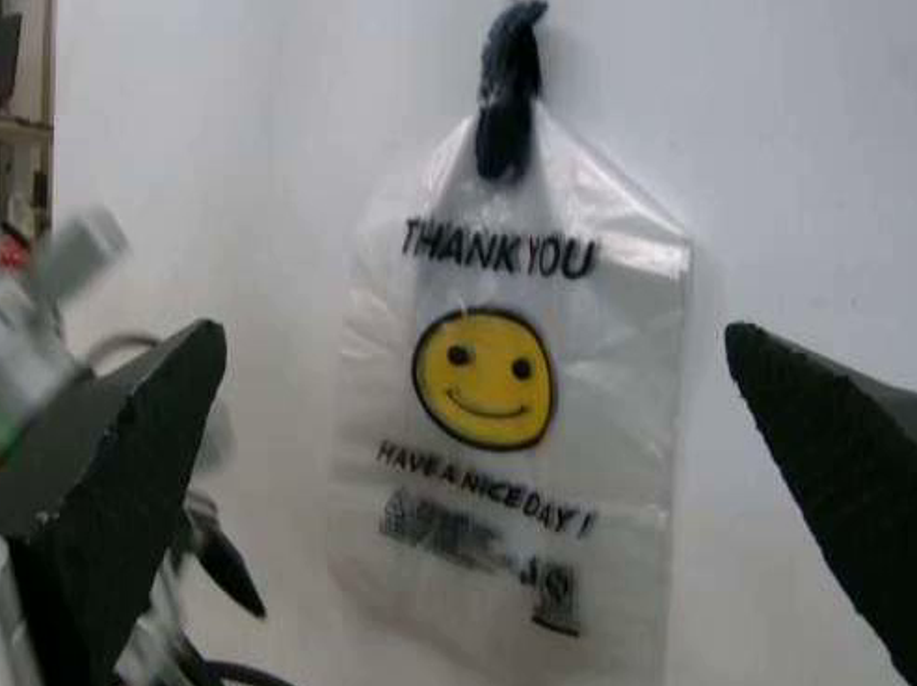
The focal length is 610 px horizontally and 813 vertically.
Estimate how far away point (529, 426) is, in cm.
47.6
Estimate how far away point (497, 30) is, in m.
0.485
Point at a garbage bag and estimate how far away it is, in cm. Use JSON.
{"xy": [519, 415], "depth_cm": 48.1}
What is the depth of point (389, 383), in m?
0.541
